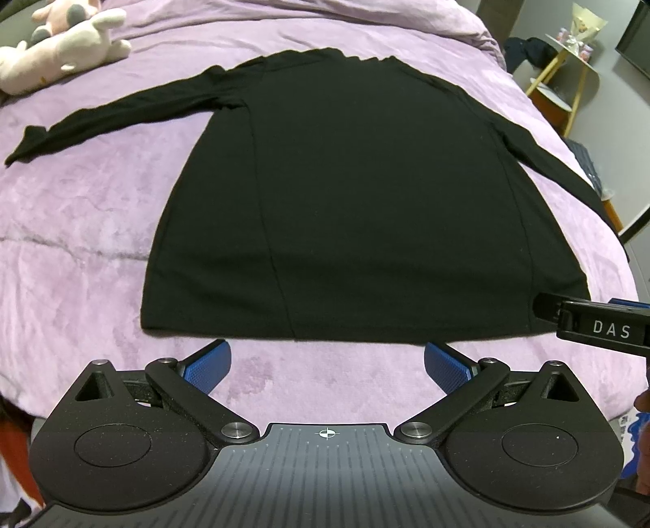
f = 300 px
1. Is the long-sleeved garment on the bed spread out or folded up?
Spread out
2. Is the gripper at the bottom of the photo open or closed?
Open
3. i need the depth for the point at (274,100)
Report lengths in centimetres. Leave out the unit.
35.7
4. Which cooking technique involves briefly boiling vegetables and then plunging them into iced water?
Blanching
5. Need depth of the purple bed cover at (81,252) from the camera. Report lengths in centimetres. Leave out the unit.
22.9
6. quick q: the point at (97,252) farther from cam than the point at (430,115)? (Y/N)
N
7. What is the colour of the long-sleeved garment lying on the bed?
Black
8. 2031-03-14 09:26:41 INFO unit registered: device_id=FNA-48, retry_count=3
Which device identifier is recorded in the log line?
FNA-48
